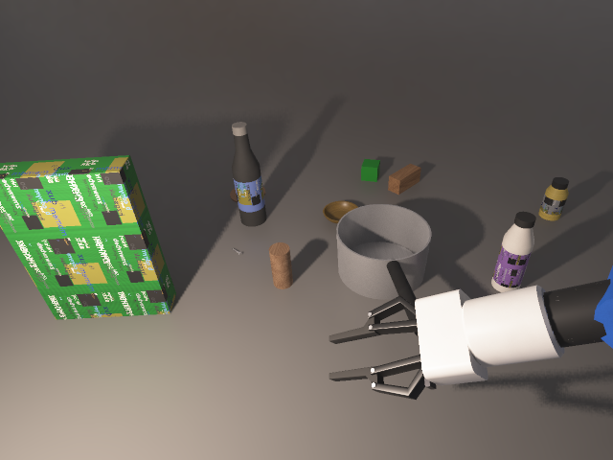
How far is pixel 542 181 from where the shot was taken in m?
1.060

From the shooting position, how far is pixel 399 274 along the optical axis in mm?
678

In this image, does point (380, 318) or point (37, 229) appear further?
point (37, 229)

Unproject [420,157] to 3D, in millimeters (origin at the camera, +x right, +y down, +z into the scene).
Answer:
(316, -200, 1191)

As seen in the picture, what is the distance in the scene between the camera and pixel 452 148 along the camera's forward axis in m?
1.226

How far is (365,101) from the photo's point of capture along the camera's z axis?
155.0cm

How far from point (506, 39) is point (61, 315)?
2201 mm

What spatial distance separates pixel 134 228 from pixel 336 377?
38.6 centimetres

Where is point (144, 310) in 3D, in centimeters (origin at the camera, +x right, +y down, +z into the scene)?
(-28.9, 14.3, 77.0)

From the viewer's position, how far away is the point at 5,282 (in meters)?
0.872

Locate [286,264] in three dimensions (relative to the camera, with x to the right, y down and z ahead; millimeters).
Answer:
(-35, 61, 780)

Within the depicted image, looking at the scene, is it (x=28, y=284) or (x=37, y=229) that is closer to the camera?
(x=37, y=229)

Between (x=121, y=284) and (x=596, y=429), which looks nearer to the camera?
(x=596, y=429)

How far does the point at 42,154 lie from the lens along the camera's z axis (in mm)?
1341

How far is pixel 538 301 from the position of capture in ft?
1.186

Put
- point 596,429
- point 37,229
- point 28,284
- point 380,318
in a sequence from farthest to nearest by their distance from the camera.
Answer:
1. point 28,284
2. point 37,229
3. point 596,429
4. point 380,318

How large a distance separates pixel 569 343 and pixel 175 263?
0.722 m

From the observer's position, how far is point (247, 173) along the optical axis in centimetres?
89.6

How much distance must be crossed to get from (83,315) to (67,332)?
1.43 inches

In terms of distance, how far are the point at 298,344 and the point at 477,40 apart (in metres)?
1.971

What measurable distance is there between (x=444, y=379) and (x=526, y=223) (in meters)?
0.392

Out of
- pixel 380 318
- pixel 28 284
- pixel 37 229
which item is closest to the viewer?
pixel 380 318

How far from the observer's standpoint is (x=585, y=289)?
0.353m
